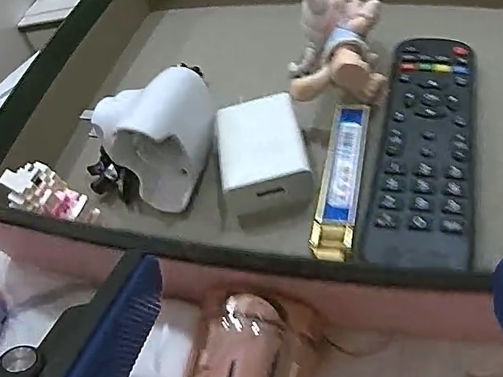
As seen in the frame, should the white plug-like block at (265, 148) be carried up or down to reach the small doll?
A: down B: up
B
Is the white plug-like block at (265, 148) more than 1.7 centimeters wide from edge to edge?
A: No B: Yes
B
In terms of the image's left and right, which way does the black remote go to reach the white plug-like block at (265, 148)?
A: right B: left
B
